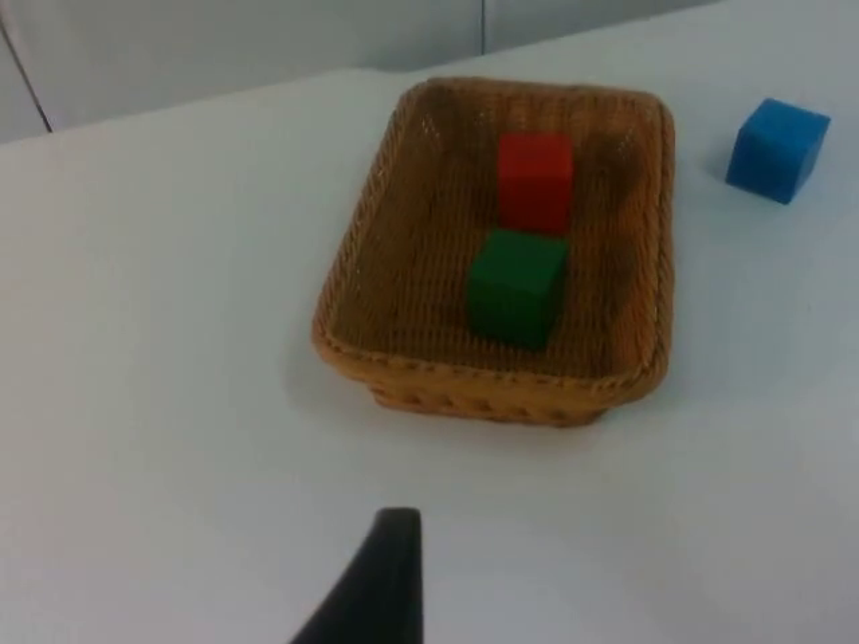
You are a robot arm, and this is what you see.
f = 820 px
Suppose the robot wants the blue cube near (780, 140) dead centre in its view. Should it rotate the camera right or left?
Right

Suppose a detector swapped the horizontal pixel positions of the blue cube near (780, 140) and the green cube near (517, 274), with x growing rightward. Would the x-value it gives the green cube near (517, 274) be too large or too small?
Too large

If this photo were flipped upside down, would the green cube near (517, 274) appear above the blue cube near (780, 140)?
Yes

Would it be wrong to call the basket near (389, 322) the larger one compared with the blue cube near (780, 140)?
No

